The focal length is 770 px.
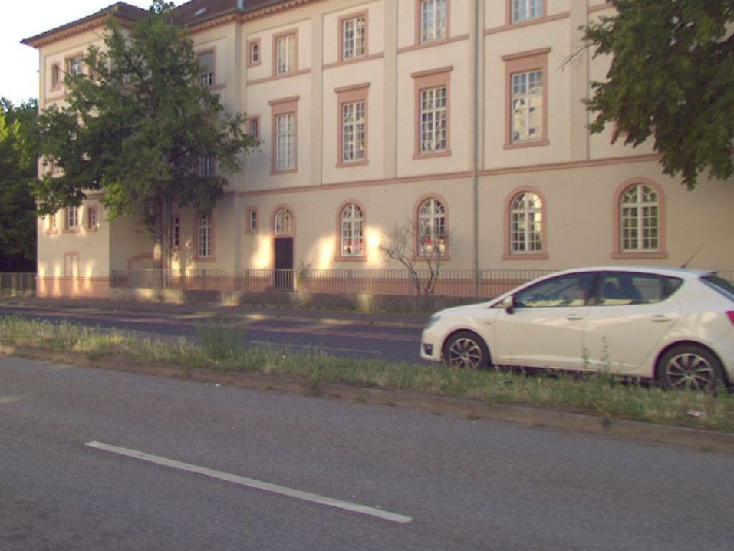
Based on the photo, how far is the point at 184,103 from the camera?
102 ft

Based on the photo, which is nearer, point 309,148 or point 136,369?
point 136,369

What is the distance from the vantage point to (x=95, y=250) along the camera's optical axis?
111ft

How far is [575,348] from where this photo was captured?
9.30 m

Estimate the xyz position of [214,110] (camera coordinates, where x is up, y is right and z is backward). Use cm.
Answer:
(640, -604, -2972)

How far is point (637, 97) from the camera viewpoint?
19.0 metres

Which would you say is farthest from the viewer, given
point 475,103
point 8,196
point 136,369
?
point 8,196

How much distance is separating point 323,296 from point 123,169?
9643mm

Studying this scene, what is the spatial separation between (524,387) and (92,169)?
26.5 metres

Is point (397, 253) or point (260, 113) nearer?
point (397, 253)

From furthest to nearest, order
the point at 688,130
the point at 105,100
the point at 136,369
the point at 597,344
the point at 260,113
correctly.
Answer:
1. the point at 260,113
2. the point at 105,100
3. the point at 688,130
4. the point at 136,369
5. the point at 597,344

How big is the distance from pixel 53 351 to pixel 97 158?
72.2 feet

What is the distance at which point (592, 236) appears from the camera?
26.4 metres

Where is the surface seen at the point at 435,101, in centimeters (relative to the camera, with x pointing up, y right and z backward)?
(636, 248, -2965)

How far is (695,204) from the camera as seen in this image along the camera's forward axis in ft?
81.5

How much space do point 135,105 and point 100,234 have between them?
5958 mm

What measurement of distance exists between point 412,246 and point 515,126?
557cm

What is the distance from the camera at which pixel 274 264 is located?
3358cm

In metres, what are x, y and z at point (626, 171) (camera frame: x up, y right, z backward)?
(3.18, 7.95, -25.81)

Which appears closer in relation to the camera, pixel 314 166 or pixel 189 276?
pixel 314 166

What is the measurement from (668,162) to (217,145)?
1719 centimetres

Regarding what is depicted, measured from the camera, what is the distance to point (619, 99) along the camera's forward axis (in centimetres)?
1900

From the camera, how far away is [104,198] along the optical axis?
109ft
